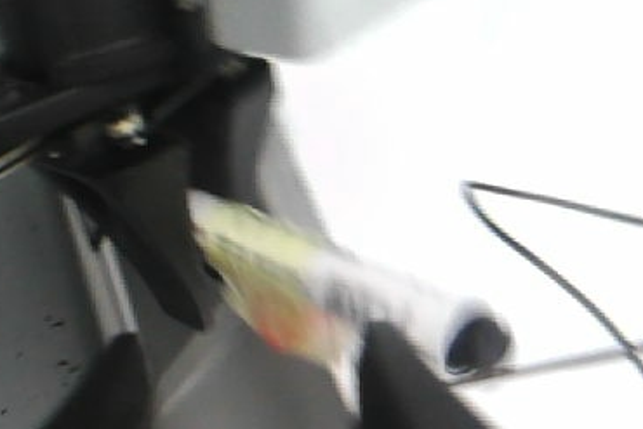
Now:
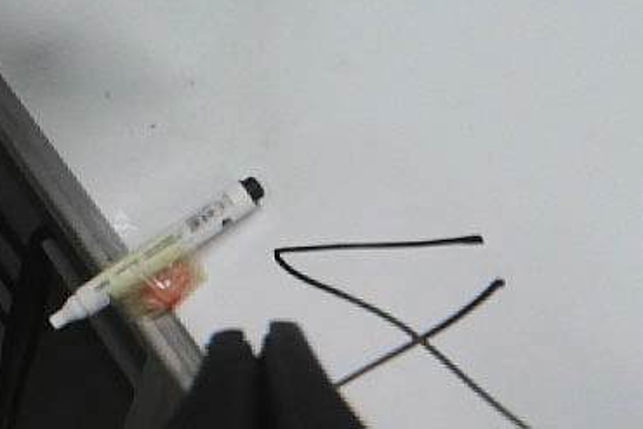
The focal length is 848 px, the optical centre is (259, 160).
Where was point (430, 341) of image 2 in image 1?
out of view
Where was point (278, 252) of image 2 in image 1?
[470, 187]
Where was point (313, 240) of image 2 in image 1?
[521, 185]
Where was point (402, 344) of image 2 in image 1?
[608, 349]
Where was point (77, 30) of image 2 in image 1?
out of view
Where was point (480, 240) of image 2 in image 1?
out of view
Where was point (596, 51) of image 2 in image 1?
out of view
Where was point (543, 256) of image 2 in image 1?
out of view
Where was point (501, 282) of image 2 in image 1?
out of view
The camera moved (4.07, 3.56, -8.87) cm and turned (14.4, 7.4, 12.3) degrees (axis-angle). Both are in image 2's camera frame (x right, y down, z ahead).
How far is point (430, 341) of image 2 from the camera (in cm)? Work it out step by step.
Match in image 1: out of view, so can't triangulate
Depth ≈ 38.3 cm
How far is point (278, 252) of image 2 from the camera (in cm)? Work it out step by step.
Match in image 1: (470, 187)
Lens distortion: small
Without the rotation = (470, 187) rotated by (-14.4, -7.4, -12.3) degrees = (386, 367)
Shift in y = 367 − 252 = 115 px
Pixels from centre = 367 − 160 = 207 px
Depth = (focal length × move down − pixels from centre × move ahead) ÷ shift = (848 × 3.56 − 207 × (-8.87)) ÷ 115 = (3018.88 − (-1836.09)) ÷ 115 = 4854.97 ÷ 115 = 42.2 cm
